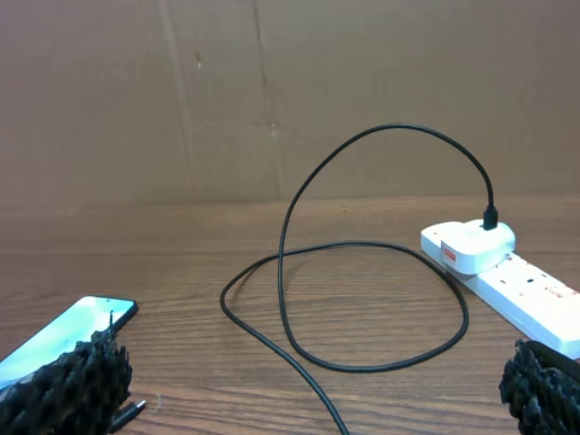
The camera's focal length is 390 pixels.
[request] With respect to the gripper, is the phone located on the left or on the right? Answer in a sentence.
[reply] For the phone, it's left.
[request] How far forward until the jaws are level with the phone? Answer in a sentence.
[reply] The phone is 247 millimetres ahead.
